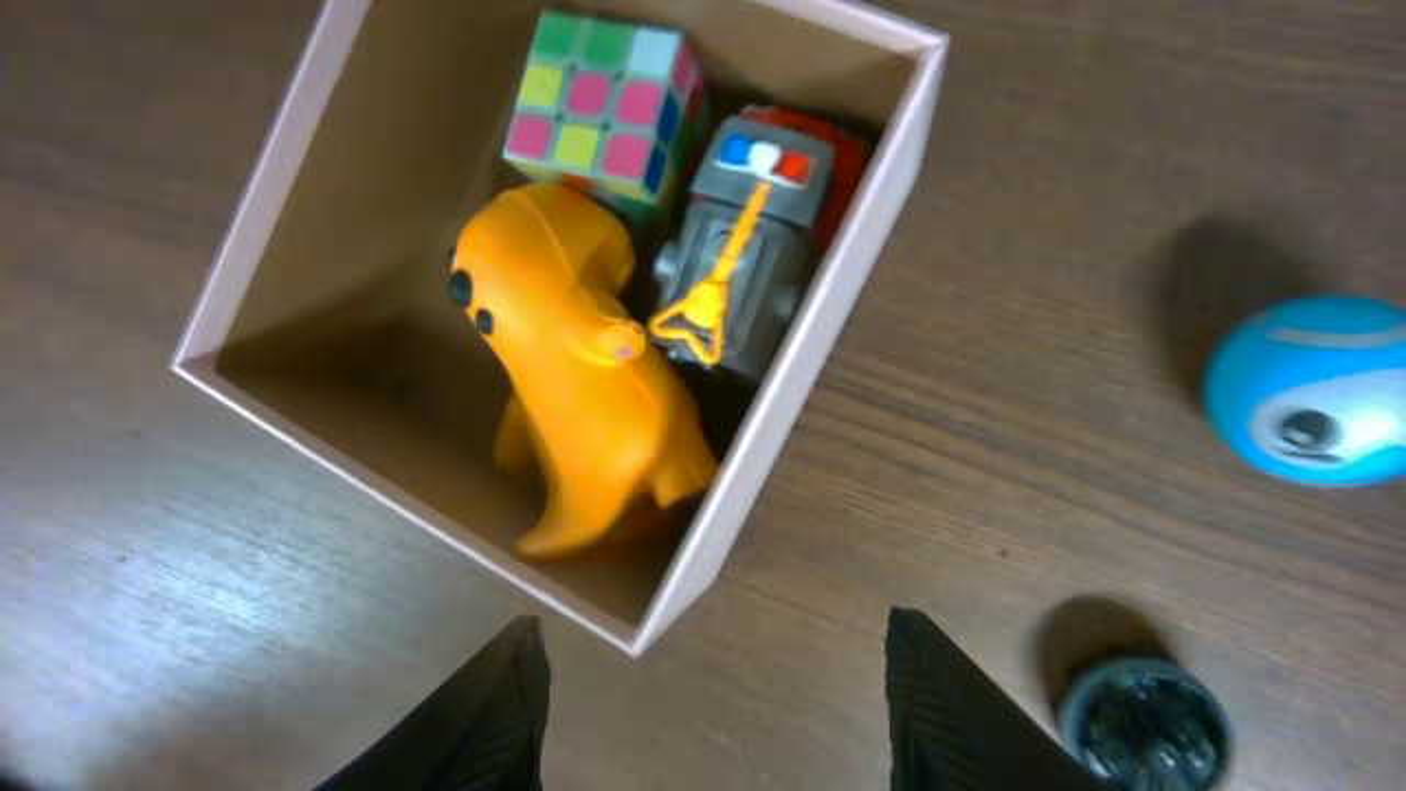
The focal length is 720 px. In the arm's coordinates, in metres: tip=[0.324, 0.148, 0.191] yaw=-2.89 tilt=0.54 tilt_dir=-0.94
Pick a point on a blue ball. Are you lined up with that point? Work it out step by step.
Blue ball: pixel (1306, 381)
Spot straight below the gripper: (806, 512)
Error right in the image ≈ 0.149 m
Error up in the image ≈ 0.048 m
Image right, in the arm's axes = (cos(yaw), sin(yaw)) = (cos(-2.89), sin(-2.89)) = (-0.969, -0.249)
Image up, in the arm's axes = (-sin(yaw), cos(yaw)) = (0.249, -0.969)
Move = error right · image right + error up · image up = 0.149 · (-0.969, -0.249) + 0.048 · (0.249, -0.969) = (-0.132, -0.084) m
Target = tip + move = (0.324, 0.148) + (-0.132, -0.084) = (0.192, 0.064) m
Length of the move = √((-0.132)² + (-0.084)²) = 0.156 m
Lined up (within 0.02 m)? 0.156 ≥ 0.02, so no
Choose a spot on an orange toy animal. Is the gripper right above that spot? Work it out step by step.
Orange toy animal: pixel (603, 414)
Spot straight below the gripper: (806, 512)
Error right in the image ≈ -0.063 m
Error up in the image ≈ 0.038 m
Image right, in the arm's axes = (cos(yaw), sin(yaw)) = (cos(-2.89), sin(-2.89)) = (-0.969, -0.249)
Image up, in the arm's axes = (-sin(yaw), cos(yaw)) = (0.249, -0.969)
Move = error right · image right + error up · image up = -0.063 · (-0.969, -0.249) + 0.038 · (0.249, -0.969) = (0.071, -0.021) m
Target = tip + move = (0.324, 0.148) + (0.071, -0.021) = (0.395, 0.127) m
Length of the move = √(0.071² + (-0.021)²) = 0.074 m
Lined up (within 0.02 m)? 0.074 ≥ 0.02, so no
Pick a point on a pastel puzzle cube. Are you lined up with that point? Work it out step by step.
Pastel puzzle cube: pixel (607, 128)
Spot straight below the gripper: (806, 512)
Error right in the image ≈ -0.067 m
Error up in the image ≈ 0.141 m
Image right, in the arm's axes = (cos(yaw), sin(yaw)) = (cos(-2.89), sin(-2.89)) = (-0.969, -0.249)
Image up, in the arm's axes = (-sin(yaw), cos(yaw)) = (0.249, -0.969)
Move = error right · image right + error up · image up = -0.067 · (-0.969, -0.249) + 0.141 · (0.249, -0.969) = (0.100, -0.120) m
Target = tip + move = (0.324, 0.148) + (0.100, -0.120) = (0.424, 0.028) m
Length of the move = √(0.100² + (-0.120)²) = 0.156 m
Lined up (within 0.02 m)? 0.156 ≥ 0.02, so no
